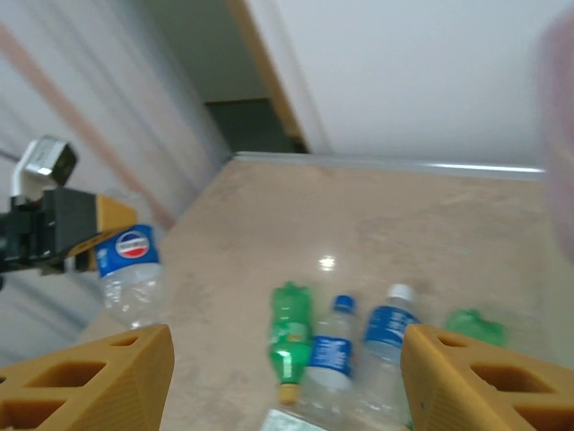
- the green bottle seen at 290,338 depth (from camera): 45.8cm.
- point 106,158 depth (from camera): 77.4cm.
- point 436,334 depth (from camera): 8.4cm.
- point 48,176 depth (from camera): 33.5cm.
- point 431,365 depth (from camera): 7.6cm.
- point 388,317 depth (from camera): 41.9cm.
